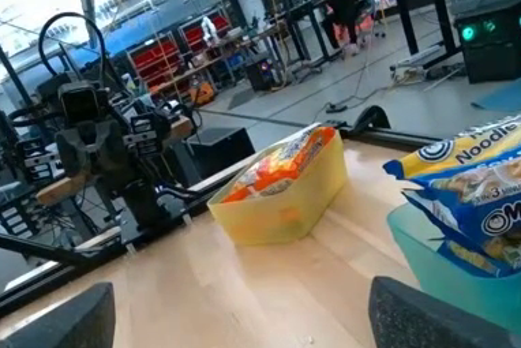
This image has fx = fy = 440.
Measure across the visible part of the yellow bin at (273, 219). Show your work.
Actual size ≈ 18.6 cm
Edge pixels: (221, 225), (345, 173)
Size in the image = √((345 - 221)² + (225 - 173)²) = 134 px
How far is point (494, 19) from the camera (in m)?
2.891
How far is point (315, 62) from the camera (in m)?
4.620
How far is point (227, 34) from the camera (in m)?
4.595
